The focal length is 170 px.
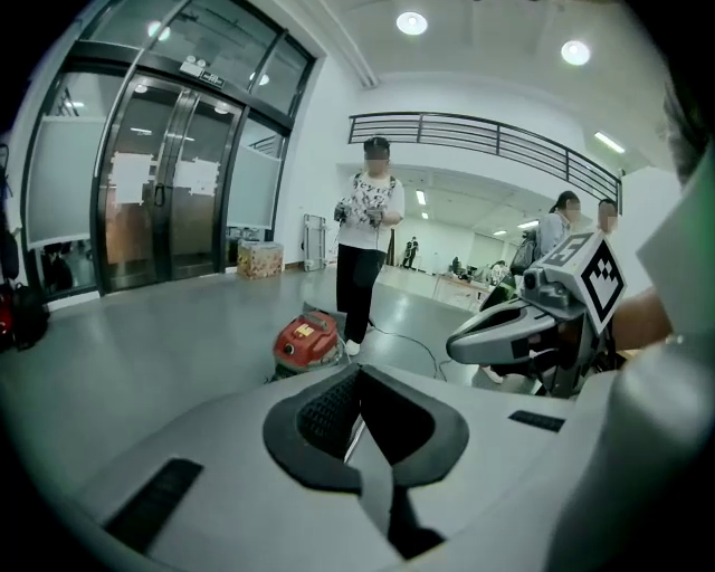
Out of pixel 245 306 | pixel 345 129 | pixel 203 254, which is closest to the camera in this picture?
pixel 245 306

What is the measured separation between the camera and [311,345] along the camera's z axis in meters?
0.623

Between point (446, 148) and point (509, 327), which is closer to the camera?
point (509, 327)

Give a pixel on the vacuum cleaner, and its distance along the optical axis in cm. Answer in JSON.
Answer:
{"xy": [307, 341], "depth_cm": 62.9}

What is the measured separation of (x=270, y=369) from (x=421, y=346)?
125.7cm

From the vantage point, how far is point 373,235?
47.99 inches

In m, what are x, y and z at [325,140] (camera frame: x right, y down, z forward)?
(-0.631, -2.839, 2.745)

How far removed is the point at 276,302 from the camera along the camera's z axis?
1769 millimetres

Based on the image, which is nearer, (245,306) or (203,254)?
(245,306)

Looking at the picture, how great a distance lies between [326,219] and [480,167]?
3244 millimetres

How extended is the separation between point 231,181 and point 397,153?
9.653ft

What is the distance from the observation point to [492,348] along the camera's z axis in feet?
0.401

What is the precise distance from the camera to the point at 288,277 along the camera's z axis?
2.672 m

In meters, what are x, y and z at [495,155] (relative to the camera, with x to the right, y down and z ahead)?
(2.433, -2.240, 2.047)

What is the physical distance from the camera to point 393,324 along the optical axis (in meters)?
1.809

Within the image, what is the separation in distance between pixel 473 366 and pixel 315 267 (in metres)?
3.126

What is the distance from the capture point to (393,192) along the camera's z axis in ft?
3.854

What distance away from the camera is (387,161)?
1.104m
